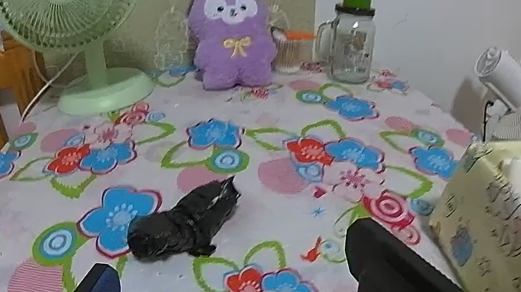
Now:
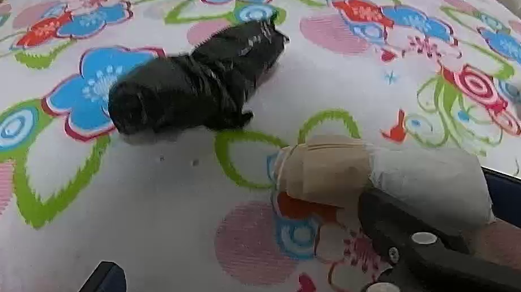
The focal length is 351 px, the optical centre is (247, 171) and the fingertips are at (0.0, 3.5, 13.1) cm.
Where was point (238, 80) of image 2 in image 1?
[207, 225]
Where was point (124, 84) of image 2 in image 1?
[137, 230]
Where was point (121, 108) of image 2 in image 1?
[136, 244]
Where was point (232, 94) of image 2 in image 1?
[203, 234]
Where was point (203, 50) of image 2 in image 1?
[185, 203]
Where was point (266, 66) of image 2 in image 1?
[226, 214]
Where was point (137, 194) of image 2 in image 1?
out of view
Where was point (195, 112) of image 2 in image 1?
[180, 246]
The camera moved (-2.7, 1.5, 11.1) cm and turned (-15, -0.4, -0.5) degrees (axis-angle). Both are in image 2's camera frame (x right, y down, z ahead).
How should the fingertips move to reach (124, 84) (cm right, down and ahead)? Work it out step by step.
Same point in image 1: (137, 230)
Lens distortion: too large to triangulate
Depth: about 14.6 cm
Right of the camera: about -5.5 cm
Down from the camera: about -3.9 cm
From the fingertips = (right, down, depth) - fingertips = (-5.5, -3.9, 14.6) - (0.0, 3.5, 13.1) = (-5.5, -7.4, 1.5) cm
Would the fingertips close on that exact spot? no
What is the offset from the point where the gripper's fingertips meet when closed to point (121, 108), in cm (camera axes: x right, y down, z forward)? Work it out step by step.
Same point in image 1: (136, 244)
Lens distortion: too large to triangulate
Depth: about 15.0 cm
Right of the camera: about -5.7 cm
Down from the camera: about -2.9 cm
From the fingertips = (right, down, depth) - fingertips = (-5.7, -2.9, 15.0) - (0.0, 3.5, 13.1) = (-5.7, -6.4, 1.9) cm
Would the fingertips close on that exact spot? no
